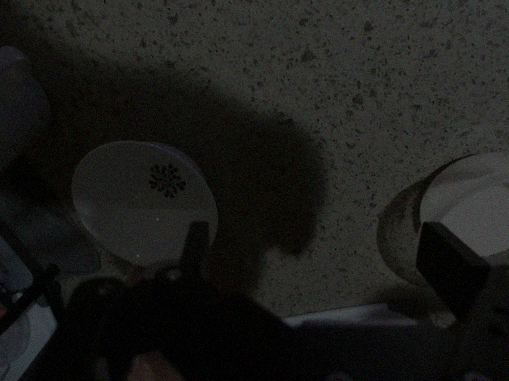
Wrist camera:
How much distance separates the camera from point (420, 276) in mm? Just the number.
438
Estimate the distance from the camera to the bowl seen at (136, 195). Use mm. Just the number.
435
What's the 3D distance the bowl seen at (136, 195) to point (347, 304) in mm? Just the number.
283
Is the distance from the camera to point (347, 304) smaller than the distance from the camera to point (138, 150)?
No.
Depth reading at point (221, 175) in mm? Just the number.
410
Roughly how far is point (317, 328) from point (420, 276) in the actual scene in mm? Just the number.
385
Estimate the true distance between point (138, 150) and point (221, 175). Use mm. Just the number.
92
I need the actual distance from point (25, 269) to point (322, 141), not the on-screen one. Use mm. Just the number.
391
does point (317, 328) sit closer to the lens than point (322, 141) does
Yes.
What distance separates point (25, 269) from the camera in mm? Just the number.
472
